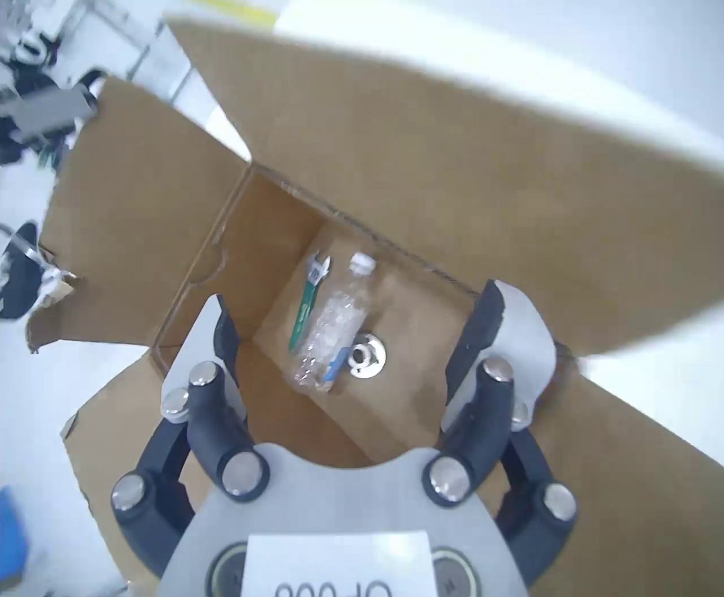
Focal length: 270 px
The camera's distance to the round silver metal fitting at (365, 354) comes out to 0.34 m.
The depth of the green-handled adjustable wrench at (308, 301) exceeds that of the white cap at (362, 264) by 0.05 m.
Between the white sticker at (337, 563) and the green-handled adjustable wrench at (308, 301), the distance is 0.35 m.
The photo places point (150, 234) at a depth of 0.23 m.
